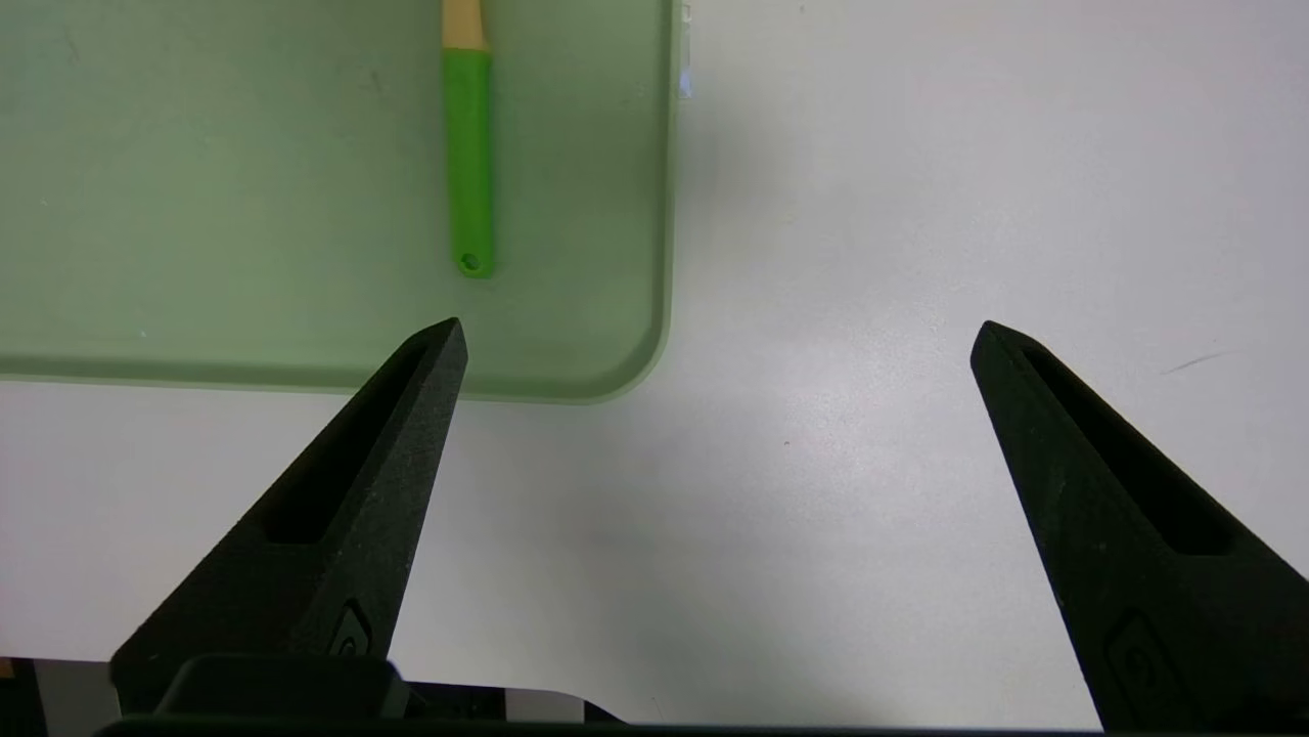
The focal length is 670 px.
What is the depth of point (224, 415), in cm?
27.3
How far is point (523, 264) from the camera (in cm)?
25.0
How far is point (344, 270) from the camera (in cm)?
25.4
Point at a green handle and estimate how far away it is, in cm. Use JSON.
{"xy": [465, 62], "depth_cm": 22.1}
